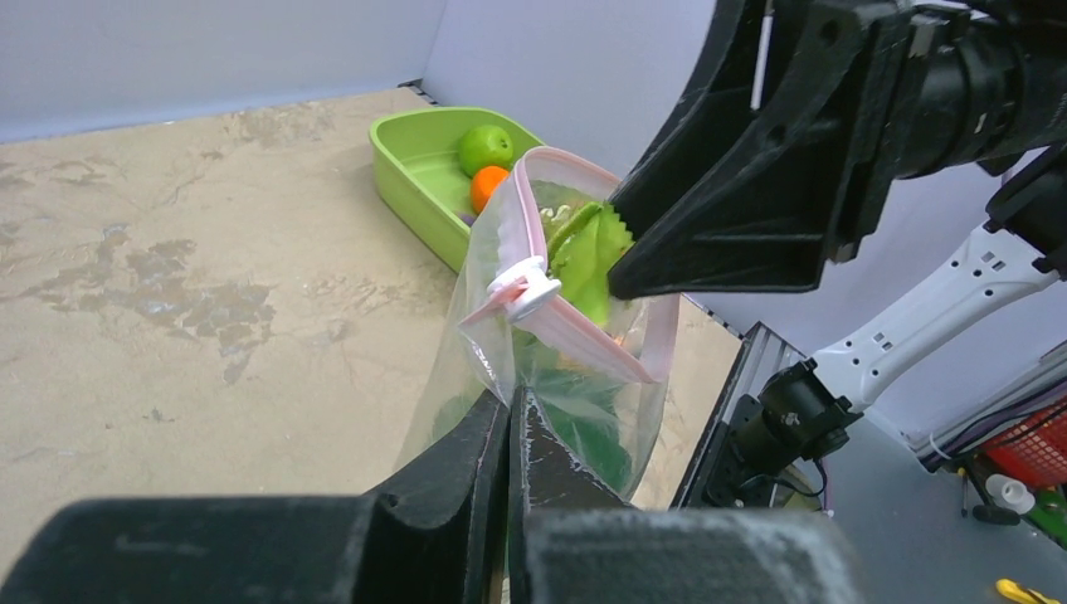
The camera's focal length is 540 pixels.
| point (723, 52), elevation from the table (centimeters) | 38.2 |
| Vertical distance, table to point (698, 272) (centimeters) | 32.0 |
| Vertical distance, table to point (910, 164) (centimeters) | 38.3 |
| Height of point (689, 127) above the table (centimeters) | 35.4 |
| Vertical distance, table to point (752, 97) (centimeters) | 37.3 |
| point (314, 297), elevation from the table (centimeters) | 0.0 |
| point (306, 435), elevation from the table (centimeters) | 0.0 |
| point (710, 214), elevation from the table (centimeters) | 34.2 |
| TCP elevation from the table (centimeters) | 30.5 |
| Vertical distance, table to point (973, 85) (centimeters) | 41.4 |
